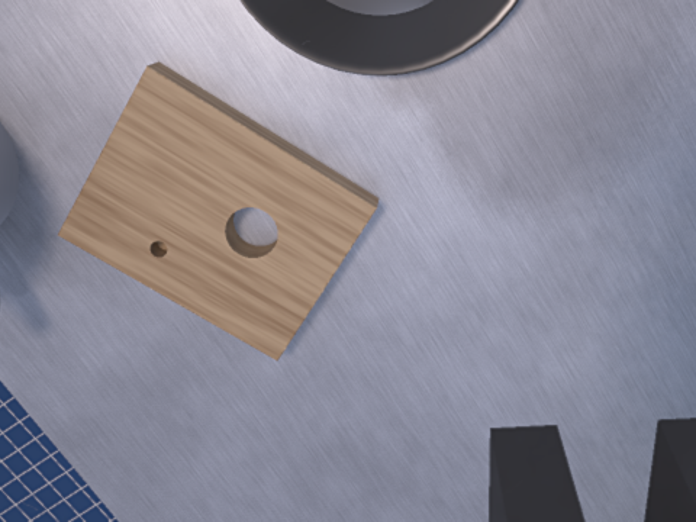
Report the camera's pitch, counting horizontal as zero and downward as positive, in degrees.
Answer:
71°
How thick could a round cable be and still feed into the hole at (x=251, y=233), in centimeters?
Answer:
2.3 cm
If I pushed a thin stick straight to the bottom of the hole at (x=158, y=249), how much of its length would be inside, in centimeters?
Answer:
1.1 cm
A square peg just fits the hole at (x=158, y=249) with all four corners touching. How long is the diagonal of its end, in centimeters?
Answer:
0.8 cm
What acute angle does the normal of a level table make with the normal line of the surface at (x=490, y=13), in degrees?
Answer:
19°
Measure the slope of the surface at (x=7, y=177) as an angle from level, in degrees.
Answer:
86°
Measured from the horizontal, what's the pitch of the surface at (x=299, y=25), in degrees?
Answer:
19°
